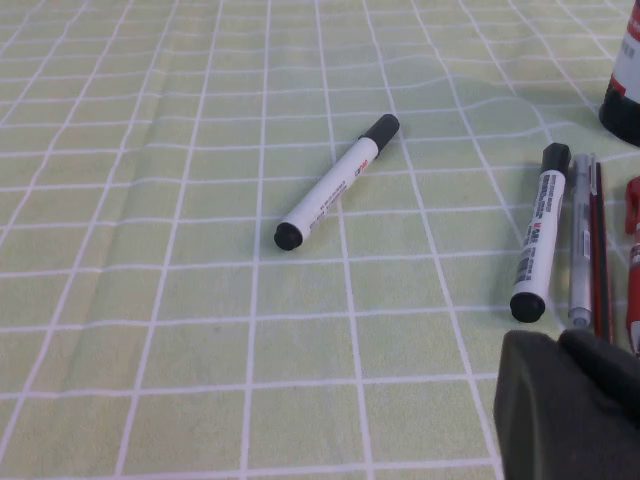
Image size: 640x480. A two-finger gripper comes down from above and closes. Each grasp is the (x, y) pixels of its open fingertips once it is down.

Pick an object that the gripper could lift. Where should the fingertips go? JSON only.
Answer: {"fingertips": [[317, 173], [372, 189]]}

